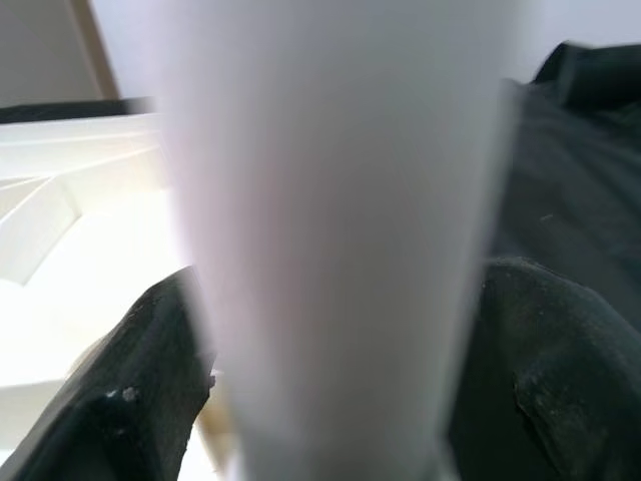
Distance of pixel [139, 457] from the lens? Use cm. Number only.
6.0
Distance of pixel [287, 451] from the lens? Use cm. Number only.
6.7
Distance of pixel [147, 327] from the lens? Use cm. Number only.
6.5
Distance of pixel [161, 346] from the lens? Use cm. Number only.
6.4
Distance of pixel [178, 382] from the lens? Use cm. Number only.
6.8
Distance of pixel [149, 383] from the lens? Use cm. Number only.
6.1
